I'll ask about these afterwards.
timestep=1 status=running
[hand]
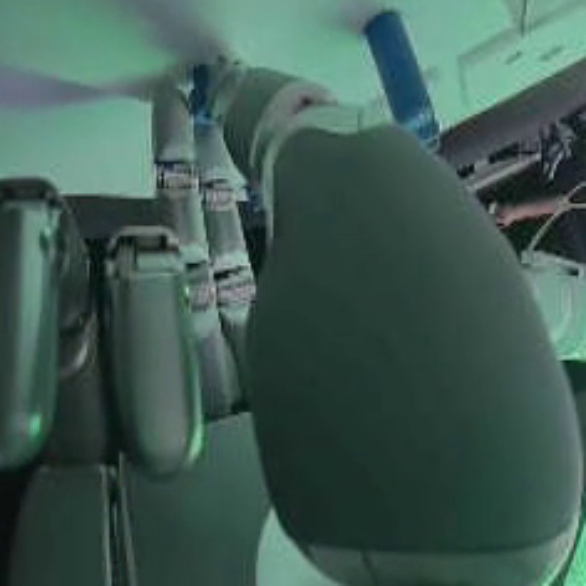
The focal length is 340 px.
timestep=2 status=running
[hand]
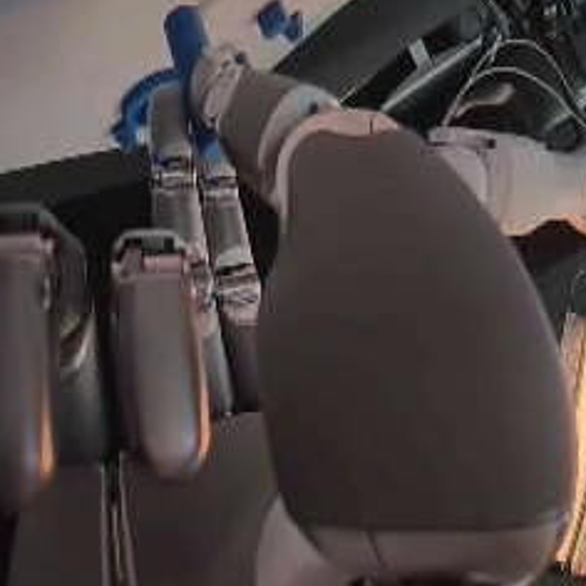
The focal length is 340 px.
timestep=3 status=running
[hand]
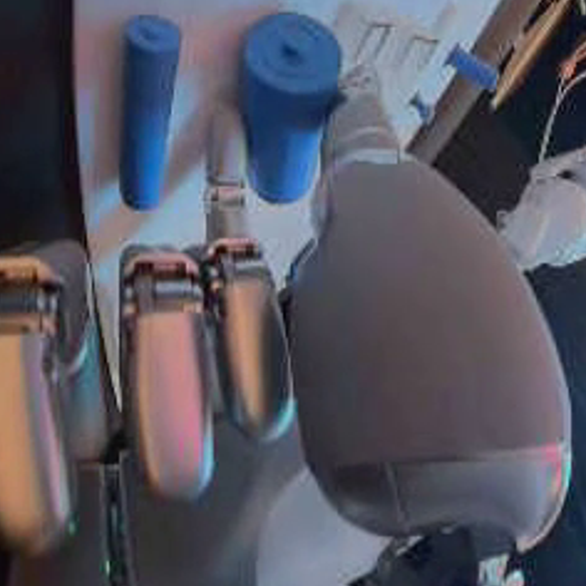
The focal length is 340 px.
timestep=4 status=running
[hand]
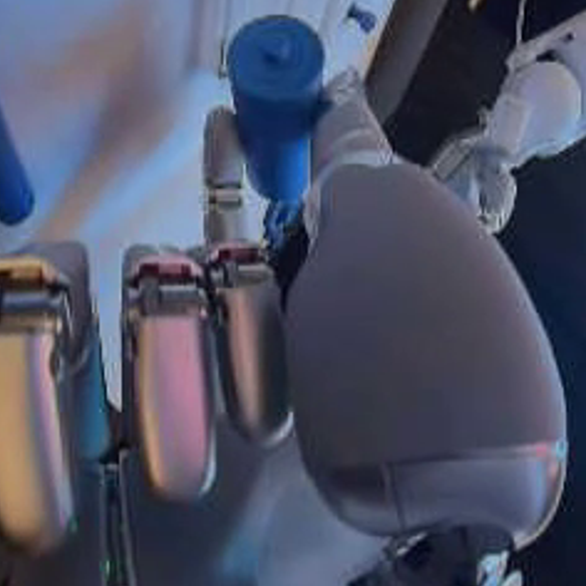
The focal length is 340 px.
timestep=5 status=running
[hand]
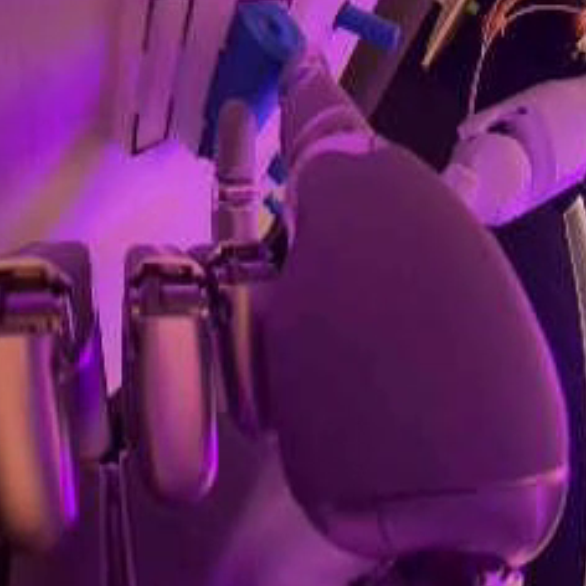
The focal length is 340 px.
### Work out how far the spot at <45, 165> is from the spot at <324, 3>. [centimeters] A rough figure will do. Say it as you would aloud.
Eighteen centimetres

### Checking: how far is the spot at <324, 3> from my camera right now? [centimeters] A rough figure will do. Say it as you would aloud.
Eighteen centimetres

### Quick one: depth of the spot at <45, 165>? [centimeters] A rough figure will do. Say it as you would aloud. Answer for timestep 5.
Nine centimetres

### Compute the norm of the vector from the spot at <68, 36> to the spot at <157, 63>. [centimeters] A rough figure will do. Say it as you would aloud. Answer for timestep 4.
Four centimetres

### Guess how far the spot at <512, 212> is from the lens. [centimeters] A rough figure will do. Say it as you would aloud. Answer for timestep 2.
Thirty-eight centimetres

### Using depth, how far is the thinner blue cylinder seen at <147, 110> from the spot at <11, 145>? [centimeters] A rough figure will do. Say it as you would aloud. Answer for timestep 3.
Four centimetres

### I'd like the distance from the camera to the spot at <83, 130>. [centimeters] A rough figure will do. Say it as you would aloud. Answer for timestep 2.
Twenty-three centimetres

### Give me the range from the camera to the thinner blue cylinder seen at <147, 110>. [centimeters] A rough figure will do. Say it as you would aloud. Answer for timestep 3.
Seven centimetres

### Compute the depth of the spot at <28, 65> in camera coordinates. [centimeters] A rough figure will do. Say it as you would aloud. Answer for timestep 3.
Six centimetres

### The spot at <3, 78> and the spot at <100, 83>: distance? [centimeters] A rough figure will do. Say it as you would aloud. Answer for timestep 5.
Four centimetres

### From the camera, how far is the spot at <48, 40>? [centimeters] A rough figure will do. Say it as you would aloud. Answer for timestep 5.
Seven centimetres

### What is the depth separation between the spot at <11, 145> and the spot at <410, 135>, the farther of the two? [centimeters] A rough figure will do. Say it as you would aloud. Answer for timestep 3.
Twenty-eight centimetres

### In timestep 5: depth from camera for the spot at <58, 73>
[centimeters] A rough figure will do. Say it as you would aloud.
Eight centimetres

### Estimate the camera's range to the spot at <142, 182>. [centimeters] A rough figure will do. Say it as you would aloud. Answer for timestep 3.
Nine centimetres

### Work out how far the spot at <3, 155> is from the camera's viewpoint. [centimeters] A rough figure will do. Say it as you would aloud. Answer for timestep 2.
Eighteen centimetres

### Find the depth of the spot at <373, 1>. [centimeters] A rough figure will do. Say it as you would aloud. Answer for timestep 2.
Thirty-one centimetres

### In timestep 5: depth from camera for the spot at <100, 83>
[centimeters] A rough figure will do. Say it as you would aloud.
Nine centimetres

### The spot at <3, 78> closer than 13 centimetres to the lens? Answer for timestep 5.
Yes

